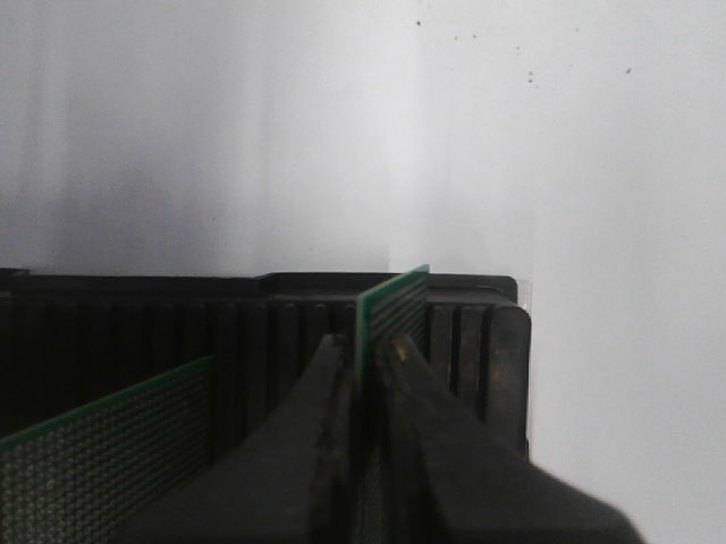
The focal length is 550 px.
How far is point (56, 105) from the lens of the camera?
0.681 ft

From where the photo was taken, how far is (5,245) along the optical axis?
0.204 meters

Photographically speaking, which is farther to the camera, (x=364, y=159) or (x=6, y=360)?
(x=364, y=159)

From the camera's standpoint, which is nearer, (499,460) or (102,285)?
(499,460)

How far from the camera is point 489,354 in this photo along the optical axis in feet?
0.581

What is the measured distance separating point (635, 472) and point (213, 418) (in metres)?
0.158

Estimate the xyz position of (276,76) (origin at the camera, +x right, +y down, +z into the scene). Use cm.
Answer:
(-3.3, -6.5, 21.3)

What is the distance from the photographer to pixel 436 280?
0.211 meters

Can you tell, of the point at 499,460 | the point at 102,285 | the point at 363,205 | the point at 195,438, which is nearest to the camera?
the point at 499,460

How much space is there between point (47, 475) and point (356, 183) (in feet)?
0.441

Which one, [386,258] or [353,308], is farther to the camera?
[386,258]

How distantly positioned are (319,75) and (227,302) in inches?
3.74

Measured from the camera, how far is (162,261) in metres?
0.207

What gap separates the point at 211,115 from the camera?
211mm

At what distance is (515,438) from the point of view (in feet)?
0.586

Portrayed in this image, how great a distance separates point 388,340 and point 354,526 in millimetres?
43

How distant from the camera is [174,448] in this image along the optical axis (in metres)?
0.159

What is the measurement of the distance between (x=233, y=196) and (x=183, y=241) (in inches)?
0.98

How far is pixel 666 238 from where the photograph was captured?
8.57 inches

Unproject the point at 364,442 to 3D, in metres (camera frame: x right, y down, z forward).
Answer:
(0.000, 0.035, 0.101)

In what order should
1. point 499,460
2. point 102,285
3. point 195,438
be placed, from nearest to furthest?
1. point 499,460
2. point 195,438
3. point 102,285

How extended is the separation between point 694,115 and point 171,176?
0.204 meters

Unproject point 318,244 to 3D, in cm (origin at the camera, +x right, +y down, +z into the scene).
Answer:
(-1.7, -0.1, 21.1)
